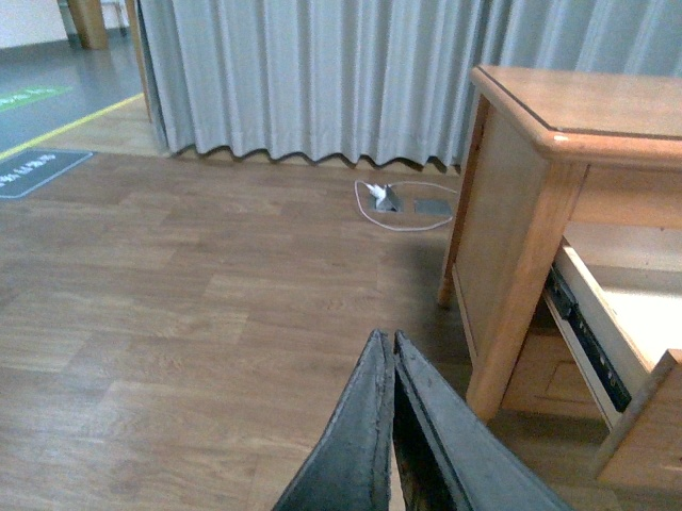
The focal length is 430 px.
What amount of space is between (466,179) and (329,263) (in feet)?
1.569

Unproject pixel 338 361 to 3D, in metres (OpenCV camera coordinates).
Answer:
(-0.005, 0.200, 0.851)

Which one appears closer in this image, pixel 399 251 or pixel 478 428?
pixel 478 428

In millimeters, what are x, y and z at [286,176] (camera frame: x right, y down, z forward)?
(-214, -336, 1674)

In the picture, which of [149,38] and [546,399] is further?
[149,38]

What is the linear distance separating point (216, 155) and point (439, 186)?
949 mm

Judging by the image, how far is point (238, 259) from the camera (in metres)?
1.148

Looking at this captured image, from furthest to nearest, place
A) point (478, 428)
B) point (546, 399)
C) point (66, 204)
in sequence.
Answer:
1. point (66, 204)
2. point (546, 399)
3. point (478, 428)

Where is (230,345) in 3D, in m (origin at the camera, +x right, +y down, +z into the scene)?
(-0.227, 0.173, 0.878)

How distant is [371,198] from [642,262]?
3.410ft

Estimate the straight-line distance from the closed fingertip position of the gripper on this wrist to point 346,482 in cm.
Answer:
4.6

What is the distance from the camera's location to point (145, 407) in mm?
738

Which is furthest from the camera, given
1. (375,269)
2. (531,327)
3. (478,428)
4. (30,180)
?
(30,180)

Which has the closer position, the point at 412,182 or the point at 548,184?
the point at 548,184

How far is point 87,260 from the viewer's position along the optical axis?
3.661 ft

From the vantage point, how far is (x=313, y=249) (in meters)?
1.208

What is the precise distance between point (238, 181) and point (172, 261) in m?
0.574

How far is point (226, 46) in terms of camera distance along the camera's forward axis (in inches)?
60.34

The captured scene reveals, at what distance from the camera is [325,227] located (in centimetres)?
132.4

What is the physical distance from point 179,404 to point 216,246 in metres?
0.547

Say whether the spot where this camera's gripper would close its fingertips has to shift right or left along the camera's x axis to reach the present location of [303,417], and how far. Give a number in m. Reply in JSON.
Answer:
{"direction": "left", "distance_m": 0.075}

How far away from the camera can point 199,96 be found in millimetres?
1640

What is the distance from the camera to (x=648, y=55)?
57.39 inches

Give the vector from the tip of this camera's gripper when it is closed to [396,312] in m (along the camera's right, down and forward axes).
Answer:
(0.120, 0.099, 0.883)

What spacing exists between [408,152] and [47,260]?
4.412 feet

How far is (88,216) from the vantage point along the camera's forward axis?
1.320 meters

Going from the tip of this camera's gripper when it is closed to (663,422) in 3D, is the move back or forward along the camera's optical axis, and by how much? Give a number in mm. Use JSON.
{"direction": "forward", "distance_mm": 198}
